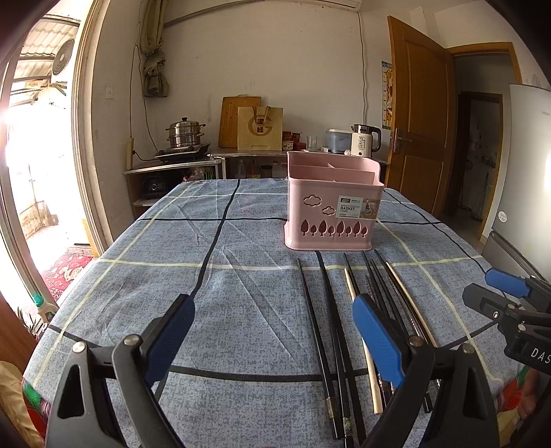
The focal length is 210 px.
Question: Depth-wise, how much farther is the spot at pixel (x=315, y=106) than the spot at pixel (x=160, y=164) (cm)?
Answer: 25 cm

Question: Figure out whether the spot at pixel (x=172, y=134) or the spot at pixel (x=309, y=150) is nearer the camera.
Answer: The spot at pixel (x=172, y=134)

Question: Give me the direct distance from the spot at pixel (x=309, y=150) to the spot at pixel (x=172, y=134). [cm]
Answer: 101 cm

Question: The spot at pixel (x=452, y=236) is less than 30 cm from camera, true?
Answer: No

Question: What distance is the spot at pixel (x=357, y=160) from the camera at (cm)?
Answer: 34 cm

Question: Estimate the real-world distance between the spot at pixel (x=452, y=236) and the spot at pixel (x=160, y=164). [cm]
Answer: 150 cm

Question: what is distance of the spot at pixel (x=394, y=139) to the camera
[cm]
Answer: 118 cm

